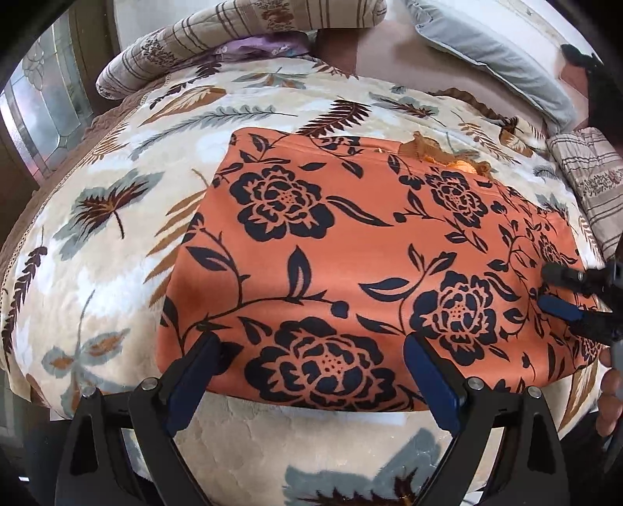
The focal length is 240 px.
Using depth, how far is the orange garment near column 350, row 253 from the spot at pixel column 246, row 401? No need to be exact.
0.11 m

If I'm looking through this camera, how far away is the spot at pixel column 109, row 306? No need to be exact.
0.13 m

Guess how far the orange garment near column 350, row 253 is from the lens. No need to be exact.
0.15 m

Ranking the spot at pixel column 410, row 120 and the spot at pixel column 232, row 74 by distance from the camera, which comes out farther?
the spot at pixel column 232, row 74

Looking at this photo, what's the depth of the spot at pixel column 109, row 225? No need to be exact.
0.17 m

